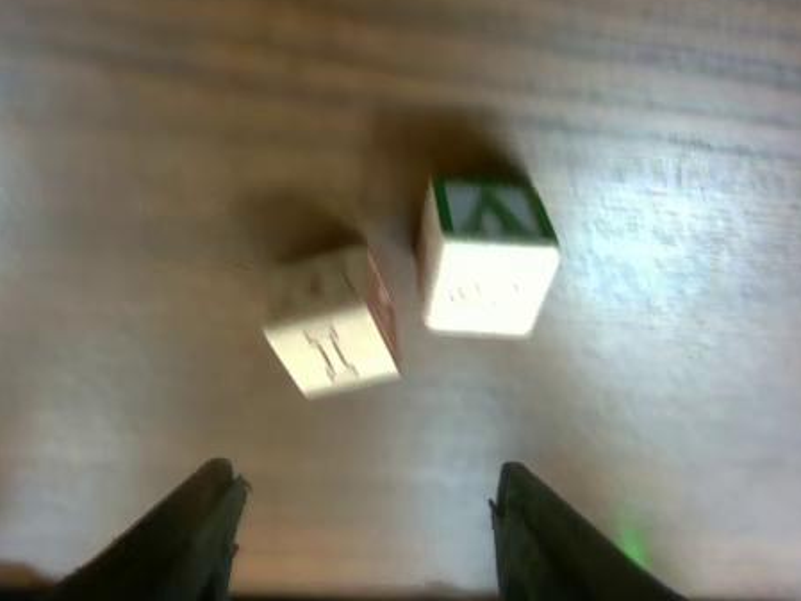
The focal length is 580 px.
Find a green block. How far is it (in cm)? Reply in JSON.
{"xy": [487, 209], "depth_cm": 15.0}
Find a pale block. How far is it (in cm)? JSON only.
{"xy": [329, 332], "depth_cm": 15.7}
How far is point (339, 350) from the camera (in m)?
0.161
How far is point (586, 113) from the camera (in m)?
0.150
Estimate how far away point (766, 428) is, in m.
0.240
